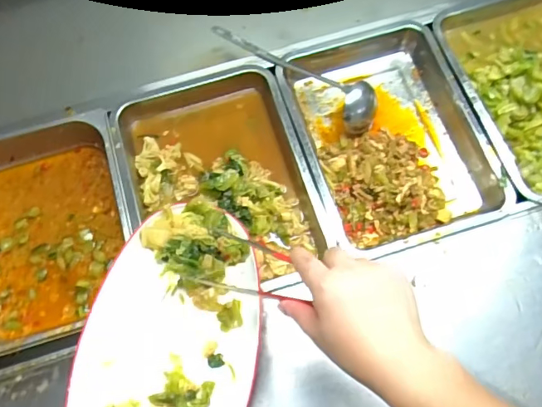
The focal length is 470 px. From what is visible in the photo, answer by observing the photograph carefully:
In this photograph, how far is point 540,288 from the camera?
24.15 inches

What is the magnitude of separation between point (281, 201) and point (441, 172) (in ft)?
0.819

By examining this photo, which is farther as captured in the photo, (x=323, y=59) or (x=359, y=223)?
(x=323, y=59)

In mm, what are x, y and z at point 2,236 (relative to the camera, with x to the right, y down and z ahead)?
(-402, 49, 698)

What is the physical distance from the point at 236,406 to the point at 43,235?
0.412 metres

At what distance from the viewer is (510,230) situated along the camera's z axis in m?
0.637

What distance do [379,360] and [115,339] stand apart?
282mm

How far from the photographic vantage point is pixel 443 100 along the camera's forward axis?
724 millimetres

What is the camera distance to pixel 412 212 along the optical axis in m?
0.666

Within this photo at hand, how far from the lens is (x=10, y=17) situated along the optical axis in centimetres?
82.0

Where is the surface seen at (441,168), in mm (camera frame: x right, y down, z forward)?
(260, -54, 710)

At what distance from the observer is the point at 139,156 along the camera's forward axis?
2.295ft

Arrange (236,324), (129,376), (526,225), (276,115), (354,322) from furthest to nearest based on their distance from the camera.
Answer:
1. (276,115)
2. (526,225)
3. (236,324)
4. (129,376)
5. (354,322)

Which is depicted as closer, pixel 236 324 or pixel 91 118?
pixel 236 324

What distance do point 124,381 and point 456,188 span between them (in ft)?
1.712

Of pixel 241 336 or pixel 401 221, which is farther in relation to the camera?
pixel 401 221

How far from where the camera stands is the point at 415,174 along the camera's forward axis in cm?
67.0

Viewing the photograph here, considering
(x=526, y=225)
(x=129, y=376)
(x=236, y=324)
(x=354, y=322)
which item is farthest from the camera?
(x=526, y=225)

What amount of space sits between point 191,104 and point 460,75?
0.416 meters

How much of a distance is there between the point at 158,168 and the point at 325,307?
41.5 cm

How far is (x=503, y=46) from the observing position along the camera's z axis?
0.749 m

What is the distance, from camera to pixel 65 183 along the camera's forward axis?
2.374 ft

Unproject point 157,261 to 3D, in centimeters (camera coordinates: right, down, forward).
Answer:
(-13.5, 6.8, 55.3)
